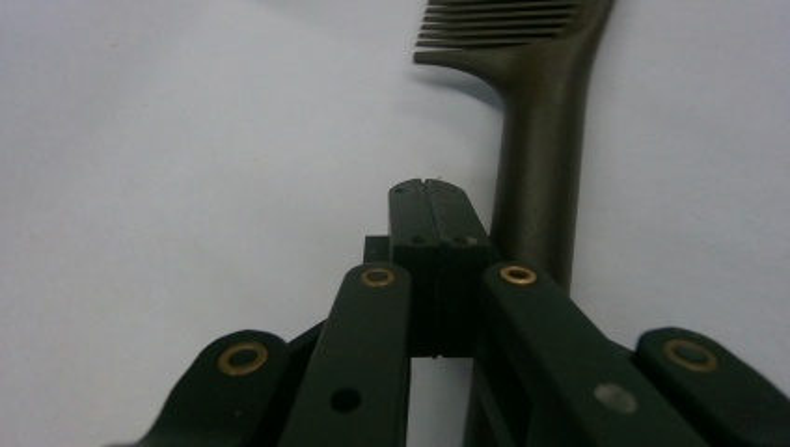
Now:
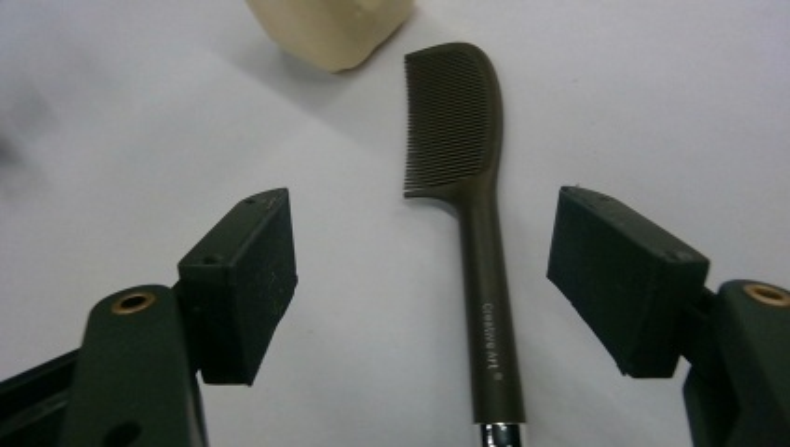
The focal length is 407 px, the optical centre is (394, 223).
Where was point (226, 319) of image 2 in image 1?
on the gripper
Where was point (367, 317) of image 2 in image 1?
hidden
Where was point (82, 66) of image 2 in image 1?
out of view
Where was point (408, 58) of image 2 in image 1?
out of view
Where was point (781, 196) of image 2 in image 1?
out of view
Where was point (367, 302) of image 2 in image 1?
hidden
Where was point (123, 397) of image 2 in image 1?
on the gripper
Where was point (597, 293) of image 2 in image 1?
on the gripper
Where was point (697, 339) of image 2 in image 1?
on the gripper
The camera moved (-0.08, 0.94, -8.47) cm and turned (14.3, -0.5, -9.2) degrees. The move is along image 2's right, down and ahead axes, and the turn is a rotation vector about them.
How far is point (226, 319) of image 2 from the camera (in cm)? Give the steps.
Same point in image 1: it moves with the camera, so can't triangulate
Depth: about 7.1 cm
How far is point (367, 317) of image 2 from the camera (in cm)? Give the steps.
Same point in image 1: hidden, so can't triangulate
Depth: about 18.6 cm
